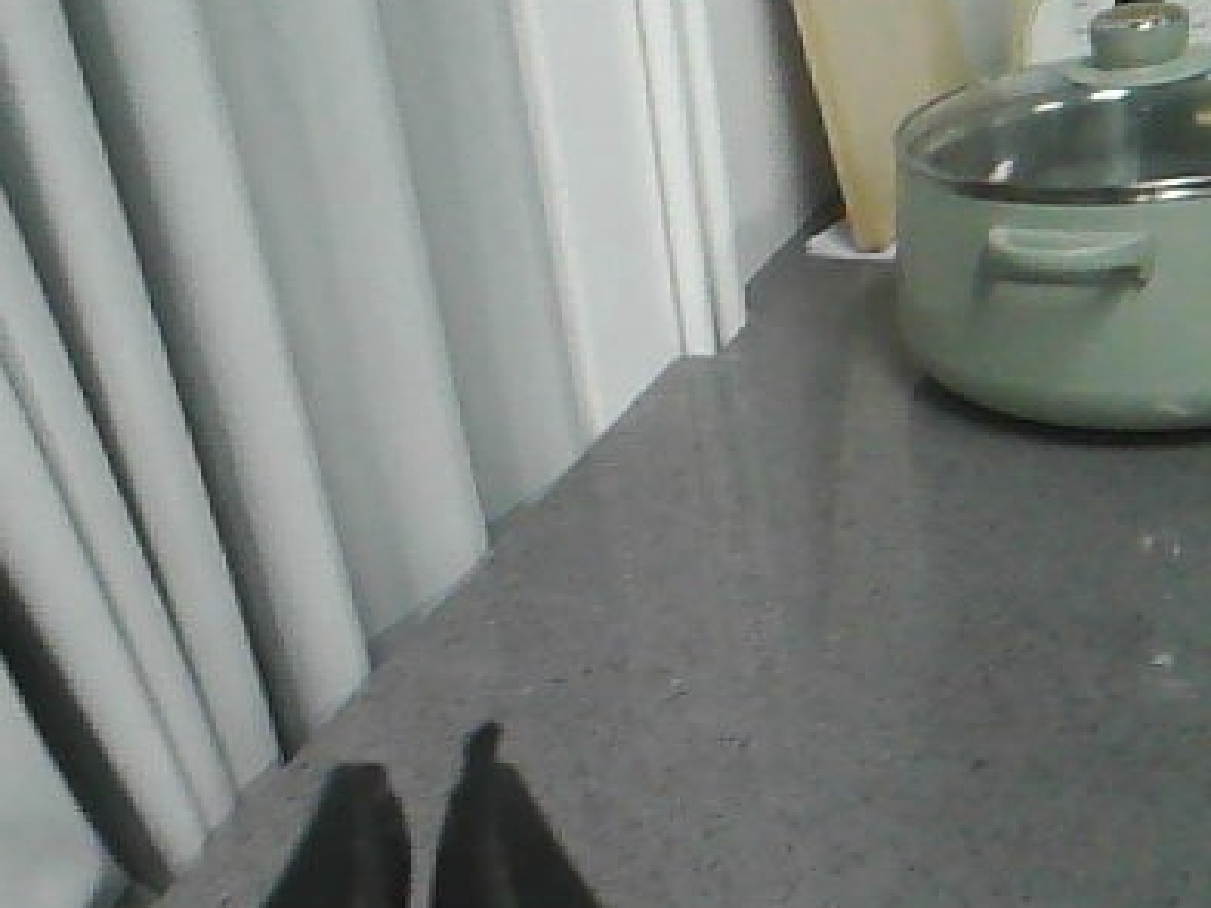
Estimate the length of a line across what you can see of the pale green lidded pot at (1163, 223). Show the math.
Actual span: about 21.2 cm
Edge pixels: (1152, 4), (1152, 430)
Span in pixels = 430 - 4 = 426 px
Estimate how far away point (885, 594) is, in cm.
67.9
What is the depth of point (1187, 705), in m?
0.58
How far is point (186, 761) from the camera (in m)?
0.63
